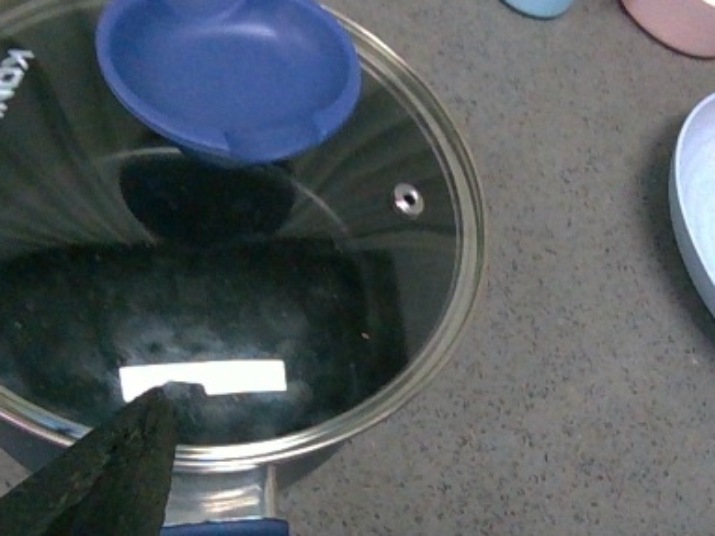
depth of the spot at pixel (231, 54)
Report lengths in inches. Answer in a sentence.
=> The z-distance from the camera to the spot at pixel (231, 54) is 7.5 inches.
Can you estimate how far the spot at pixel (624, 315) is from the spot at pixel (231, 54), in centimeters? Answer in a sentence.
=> Measured in 3D, the distance from the spot at pixel (231, 54) to the spot at pixel (624, 315) is 23.4 centimeters.
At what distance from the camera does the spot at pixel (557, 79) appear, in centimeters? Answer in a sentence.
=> In camera coordinates, the spot at pixel (557, 79) has a depth of 42.7 centimeters.
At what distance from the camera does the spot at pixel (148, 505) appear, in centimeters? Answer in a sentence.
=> The distance from the camera to the spot at pixel (148, 505) is 9.2 centimeters.
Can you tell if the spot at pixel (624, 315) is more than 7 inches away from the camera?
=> yes
